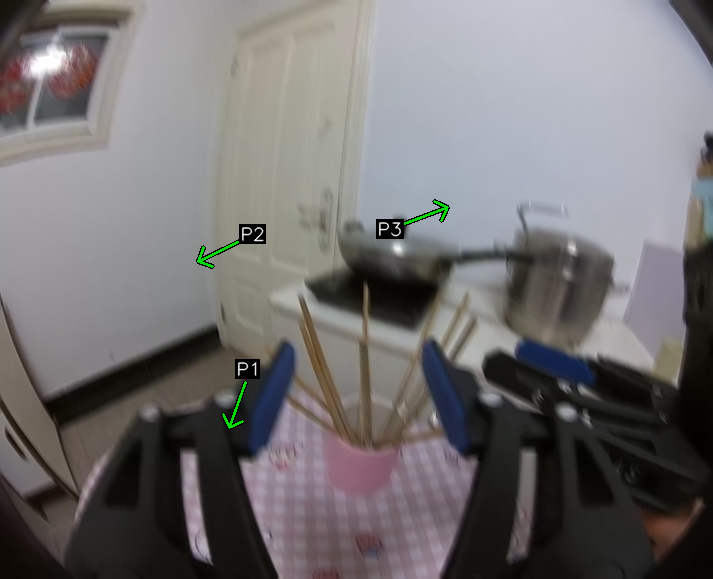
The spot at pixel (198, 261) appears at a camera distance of 1466 millimeters.
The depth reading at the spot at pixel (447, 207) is 852 millimeters.
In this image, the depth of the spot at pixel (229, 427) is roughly 66 millimeters.
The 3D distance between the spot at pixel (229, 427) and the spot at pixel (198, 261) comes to 1681 millimeters.
